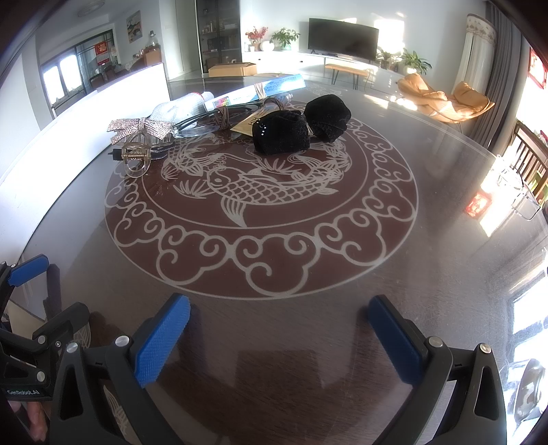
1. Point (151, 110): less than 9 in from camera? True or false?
false
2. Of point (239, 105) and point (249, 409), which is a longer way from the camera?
Point (239, 105).
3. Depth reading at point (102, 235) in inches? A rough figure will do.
Point (102, 235) sits about 6 in away.
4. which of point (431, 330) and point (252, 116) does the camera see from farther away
Point (252, 116), it's more distant.
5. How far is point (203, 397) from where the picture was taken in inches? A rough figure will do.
3 in or so.
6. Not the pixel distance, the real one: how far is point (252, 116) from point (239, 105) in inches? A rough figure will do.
Roughly 1 in.
